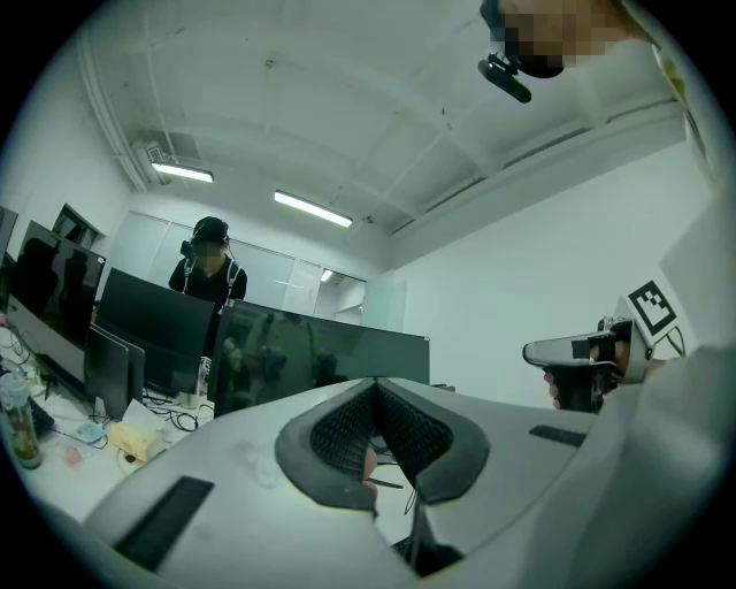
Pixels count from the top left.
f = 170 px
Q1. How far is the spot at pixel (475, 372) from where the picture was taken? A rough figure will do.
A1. 1.4 metres.

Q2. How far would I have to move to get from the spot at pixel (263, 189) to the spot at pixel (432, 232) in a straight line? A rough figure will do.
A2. 3.1 metres.

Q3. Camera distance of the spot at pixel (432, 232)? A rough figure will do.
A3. 2.7 metres.

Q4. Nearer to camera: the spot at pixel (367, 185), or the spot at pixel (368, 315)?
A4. The spot at pixel (367, 185).

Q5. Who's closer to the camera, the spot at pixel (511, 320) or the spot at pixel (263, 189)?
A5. The spot at pixel (511, 320).

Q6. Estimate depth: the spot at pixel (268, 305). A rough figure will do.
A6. 2.5 metres.

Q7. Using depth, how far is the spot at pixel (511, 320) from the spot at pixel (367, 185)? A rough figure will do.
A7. 2.6 metres.

